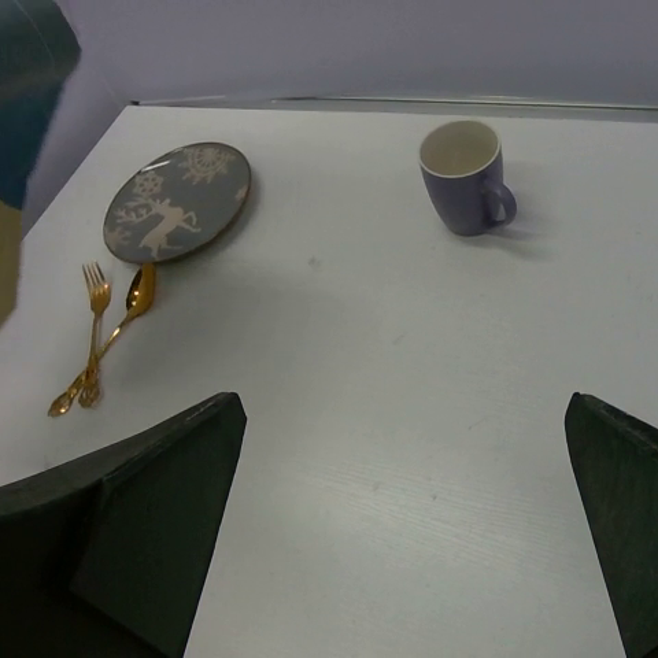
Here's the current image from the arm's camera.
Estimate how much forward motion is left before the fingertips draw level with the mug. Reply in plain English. The along-axis distance from the fingertips to the mug works out to 394 millimetres.
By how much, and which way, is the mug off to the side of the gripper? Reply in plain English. Compared with the fingertips, the mug sits off to the side by 58 millimetres right.
